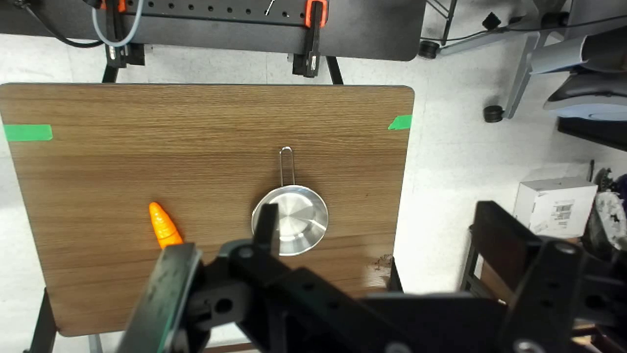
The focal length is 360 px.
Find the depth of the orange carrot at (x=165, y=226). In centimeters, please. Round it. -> 58 cm
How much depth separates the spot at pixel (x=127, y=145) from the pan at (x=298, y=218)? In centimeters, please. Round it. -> 9 cm
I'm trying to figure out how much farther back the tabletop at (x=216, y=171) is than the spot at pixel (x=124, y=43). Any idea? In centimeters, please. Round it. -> 17 cm
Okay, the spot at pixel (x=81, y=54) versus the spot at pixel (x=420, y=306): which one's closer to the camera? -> the spot at pixel (x=420, y=306)
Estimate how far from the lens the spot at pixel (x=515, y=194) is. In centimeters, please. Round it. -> 144 cm
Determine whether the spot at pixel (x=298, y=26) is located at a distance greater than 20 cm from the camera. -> yes
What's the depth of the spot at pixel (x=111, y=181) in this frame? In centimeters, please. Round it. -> 56 cm
